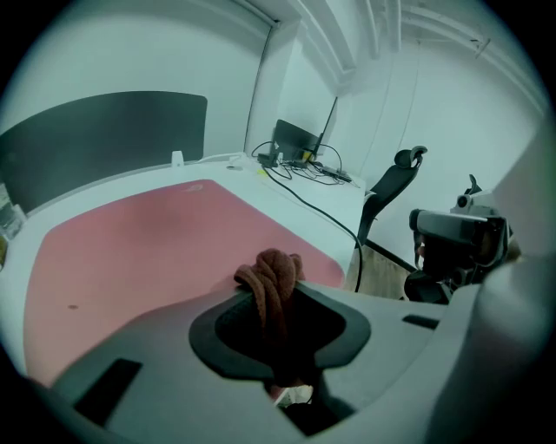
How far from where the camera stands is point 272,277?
0.305 ft

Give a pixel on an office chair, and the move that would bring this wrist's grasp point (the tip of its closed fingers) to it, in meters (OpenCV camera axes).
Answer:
(391, 178), offset (0.754, -0.338, 0.582)

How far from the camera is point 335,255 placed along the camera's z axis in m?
0.21

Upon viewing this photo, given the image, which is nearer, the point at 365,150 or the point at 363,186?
the point at 363,186

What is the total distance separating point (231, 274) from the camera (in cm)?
14.2

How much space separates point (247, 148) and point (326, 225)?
86.5 centimetres

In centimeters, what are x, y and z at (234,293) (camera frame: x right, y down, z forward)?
(-2.9, 4.9, 7.8)

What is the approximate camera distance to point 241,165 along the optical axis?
1.683 ft

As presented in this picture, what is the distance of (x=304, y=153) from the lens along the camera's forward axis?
104.9cm

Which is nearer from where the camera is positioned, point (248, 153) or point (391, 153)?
point (248, 153)

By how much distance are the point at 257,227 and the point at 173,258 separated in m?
0.13

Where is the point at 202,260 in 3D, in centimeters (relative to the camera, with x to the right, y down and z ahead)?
(-9.2, 5.0, 14.5)

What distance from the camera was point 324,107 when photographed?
1.03m

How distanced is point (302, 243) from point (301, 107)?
106.2cm

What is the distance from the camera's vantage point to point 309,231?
0.823 ft

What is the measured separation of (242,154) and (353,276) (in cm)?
140.5

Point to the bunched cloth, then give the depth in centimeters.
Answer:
(270,279), 9.3 centimeters

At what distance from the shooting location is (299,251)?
19.8cm

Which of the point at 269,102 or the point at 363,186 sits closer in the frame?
the point at 269,102
